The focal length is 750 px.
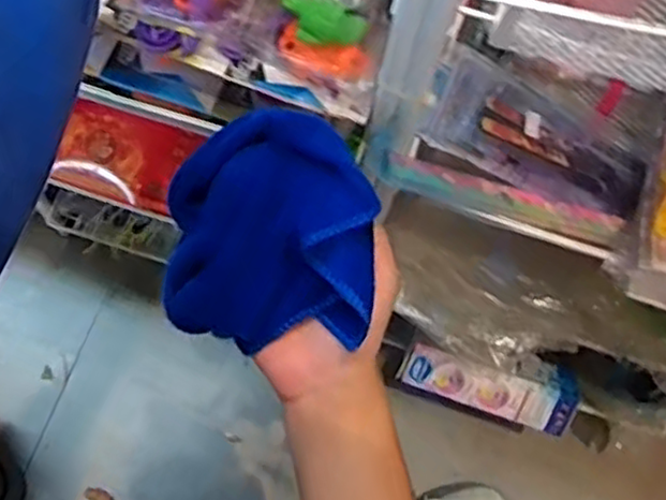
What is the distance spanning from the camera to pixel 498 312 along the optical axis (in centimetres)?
67.4

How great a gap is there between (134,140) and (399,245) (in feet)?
0.962

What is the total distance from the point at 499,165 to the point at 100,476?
2.093ft

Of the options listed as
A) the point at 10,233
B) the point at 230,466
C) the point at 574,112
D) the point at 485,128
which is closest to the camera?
the point at 10,233

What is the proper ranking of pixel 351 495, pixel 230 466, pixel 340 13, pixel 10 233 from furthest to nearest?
1. pixel 230 466
2. pixel 340 13
3. pixel 351 495
4. pixel 10 233

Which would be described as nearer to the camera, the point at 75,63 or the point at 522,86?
the point at 75,63

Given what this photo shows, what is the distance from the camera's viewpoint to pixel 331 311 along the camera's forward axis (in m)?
0.430

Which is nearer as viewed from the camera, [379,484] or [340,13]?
[379,484]

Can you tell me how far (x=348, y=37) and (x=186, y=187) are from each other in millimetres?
150

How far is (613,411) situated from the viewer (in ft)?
3.043

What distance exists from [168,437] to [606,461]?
575 mm

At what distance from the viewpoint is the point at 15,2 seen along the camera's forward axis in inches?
10.67

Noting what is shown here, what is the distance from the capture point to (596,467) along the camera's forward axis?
102.4cm

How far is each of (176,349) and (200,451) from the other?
13.8 centimetres

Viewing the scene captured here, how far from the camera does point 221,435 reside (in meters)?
0.963

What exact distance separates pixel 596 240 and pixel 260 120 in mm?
289

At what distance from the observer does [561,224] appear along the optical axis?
57.0 centimetres

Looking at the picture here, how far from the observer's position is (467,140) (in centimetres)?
58.0

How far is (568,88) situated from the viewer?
0.667m

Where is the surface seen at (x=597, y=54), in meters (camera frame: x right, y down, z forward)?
(0.140, -0.104, 0.413)

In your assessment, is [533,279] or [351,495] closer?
[351,495]

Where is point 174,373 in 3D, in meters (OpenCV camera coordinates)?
(-0.211, 0.164, 0.986)

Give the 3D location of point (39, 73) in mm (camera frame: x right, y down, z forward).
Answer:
(-116, -70, 288)
